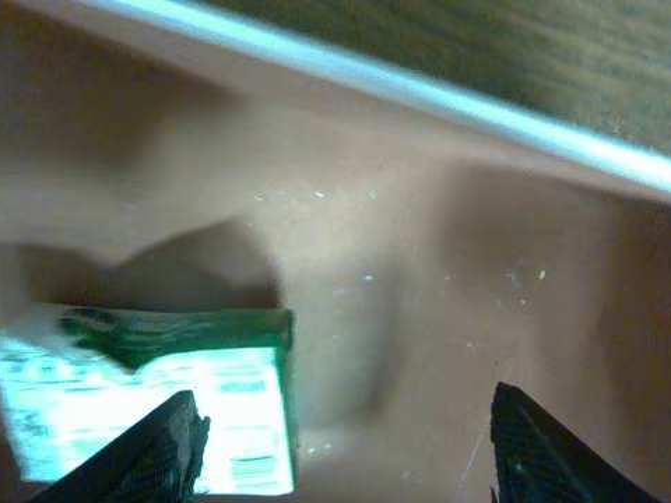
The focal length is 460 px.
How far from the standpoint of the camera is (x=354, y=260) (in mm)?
152

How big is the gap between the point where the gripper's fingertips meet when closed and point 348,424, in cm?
7.5

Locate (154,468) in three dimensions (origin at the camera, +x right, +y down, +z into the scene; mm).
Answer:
(-29, 35, 73)

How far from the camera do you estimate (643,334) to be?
15.8 cm

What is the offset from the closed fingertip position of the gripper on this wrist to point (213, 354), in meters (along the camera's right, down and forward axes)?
(-0.032, -0.007, 0.028)

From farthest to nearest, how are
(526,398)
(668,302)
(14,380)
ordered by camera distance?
1. (668,302)
2. (14,380)
3. (526,398)

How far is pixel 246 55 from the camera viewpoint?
0.13 metres

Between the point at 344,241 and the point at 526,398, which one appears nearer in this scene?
the point at 526,398

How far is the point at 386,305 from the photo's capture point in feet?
0.51

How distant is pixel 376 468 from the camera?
0.553ft

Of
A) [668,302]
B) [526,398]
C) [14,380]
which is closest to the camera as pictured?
[526,398]

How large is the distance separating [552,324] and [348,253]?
2.97 inches

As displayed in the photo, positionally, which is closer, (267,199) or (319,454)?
(267,199)

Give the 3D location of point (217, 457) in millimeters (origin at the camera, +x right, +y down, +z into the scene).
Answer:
(-34, 60, 131)

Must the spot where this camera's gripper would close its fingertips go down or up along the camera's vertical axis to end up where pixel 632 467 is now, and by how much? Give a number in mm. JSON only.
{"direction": "down", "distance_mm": 46}

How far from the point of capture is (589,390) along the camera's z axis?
0.16 metres

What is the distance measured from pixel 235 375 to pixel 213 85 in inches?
3.43

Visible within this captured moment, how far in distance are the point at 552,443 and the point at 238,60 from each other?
12.5 cm

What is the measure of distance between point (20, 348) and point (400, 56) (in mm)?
140

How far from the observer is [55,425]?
0.13 m

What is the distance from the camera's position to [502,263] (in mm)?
152

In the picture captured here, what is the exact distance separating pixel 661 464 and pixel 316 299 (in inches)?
5.65

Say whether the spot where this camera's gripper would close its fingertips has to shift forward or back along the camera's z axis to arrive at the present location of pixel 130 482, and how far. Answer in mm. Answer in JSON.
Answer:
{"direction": "back", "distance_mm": 30}

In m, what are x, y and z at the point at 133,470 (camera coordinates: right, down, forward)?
(-0.030, 0.032, 0.066)

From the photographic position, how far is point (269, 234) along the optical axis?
149 millimetres

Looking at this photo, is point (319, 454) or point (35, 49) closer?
point (35, 49)

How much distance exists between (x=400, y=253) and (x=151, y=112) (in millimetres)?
91
